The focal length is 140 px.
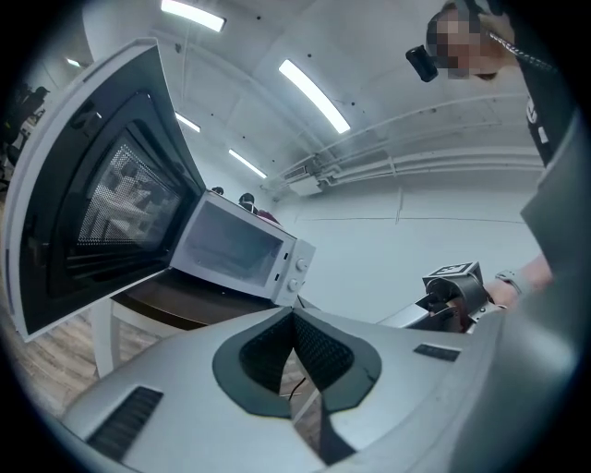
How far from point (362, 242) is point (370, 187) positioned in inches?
48.22

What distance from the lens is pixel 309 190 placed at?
11.279ft

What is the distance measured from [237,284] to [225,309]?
121mm

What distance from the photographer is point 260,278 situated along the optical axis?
0.480m

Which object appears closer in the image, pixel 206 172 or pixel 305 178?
pixel 305 178

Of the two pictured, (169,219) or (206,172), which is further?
(206,172)

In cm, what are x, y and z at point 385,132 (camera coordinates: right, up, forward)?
(159.3, 187.9, 188.2)

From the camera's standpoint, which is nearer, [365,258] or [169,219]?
[169,219]

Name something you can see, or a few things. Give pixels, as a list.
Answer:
- door (102, 212)
- microwave (235, 249)

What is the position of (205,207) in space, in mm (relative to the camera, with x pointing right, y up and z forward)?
(-257, 87, 352)

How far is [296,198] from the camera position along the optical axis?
4.276 m

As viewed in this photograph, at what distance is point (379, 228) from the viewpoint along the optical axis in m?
2.021

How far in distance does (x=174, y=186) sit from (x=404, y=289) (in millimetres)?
2108

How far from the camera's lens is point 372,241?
201.8 cm

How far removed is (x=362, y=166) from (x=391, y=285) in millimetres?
1973

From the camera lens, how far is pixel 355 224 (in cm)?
238.9

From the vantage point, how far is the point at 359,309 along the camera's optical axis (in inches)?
66.08

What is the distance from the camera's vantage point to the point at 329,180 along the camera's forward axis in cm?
278.2
